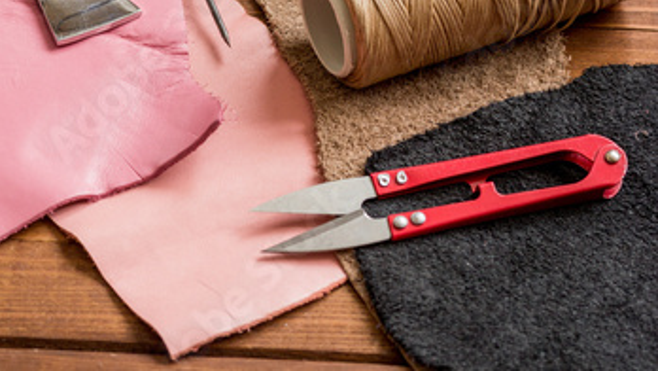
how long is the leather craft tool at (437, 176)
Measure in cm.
10.3
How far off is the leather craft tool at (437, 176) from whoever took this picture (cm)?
41.0
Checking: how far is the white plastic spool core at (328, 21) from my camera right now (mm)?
447
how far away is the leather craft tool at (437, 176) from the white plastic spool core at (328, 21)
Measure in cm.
6.3
